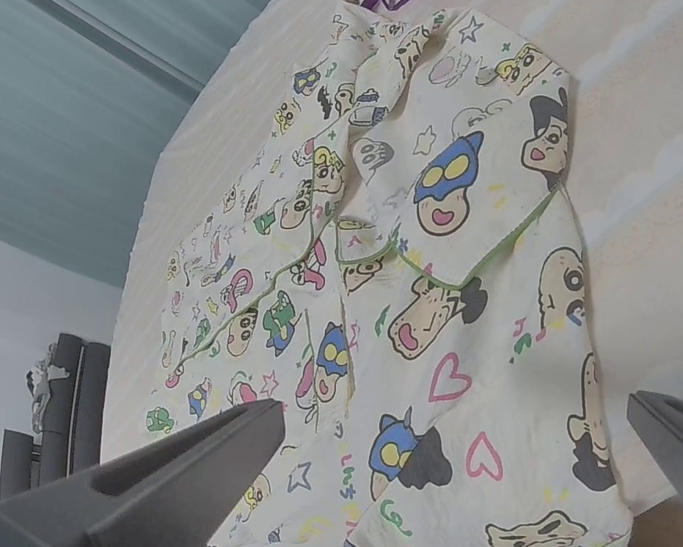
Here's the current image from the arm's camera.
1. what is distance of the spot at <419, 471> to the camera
182 millimetres.
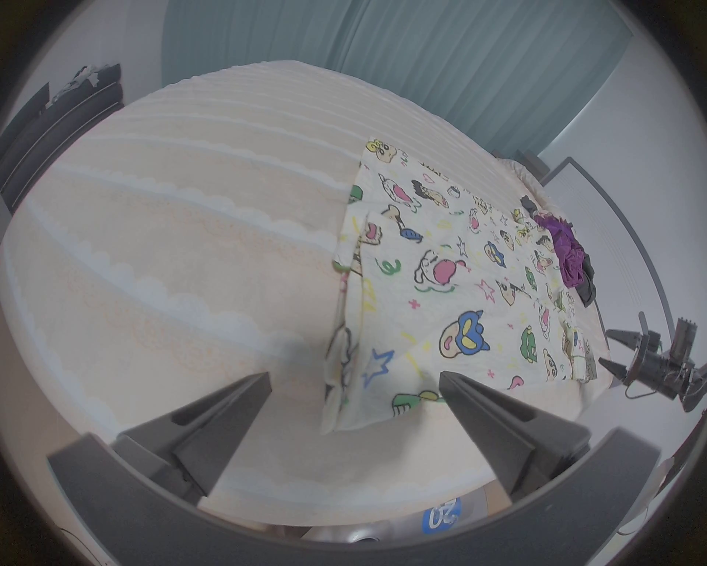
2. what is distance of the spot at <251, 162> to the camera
151 millimetres.
